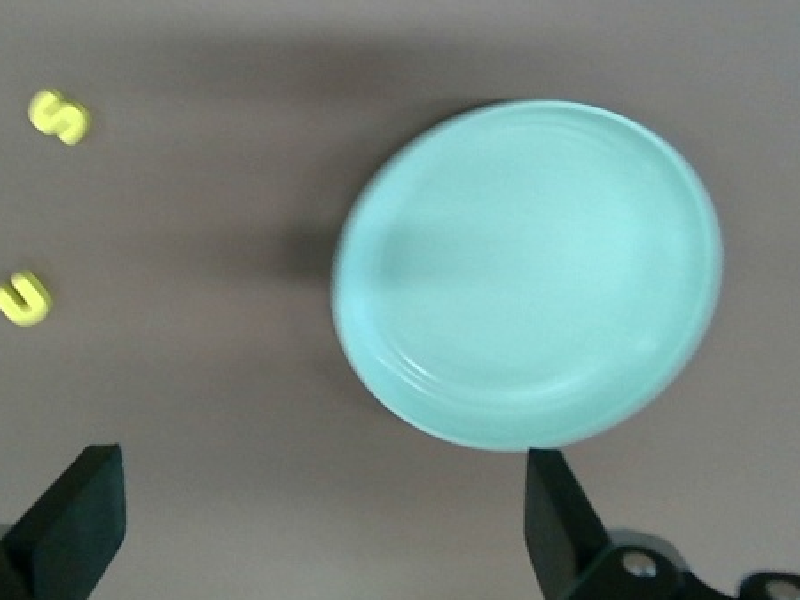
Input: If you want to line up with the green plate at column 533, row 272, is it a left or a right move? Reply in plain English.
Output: With respect to the fingers, the green plate at column 533, row 272 is located on the right.
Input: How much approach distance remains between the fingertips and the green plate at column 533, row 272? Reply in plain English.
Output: Ignoring sideways offset, the green plate at column 533, row 272 is ahead of the fingertips along the gripper's pointing direction by 20.8 centimetres.
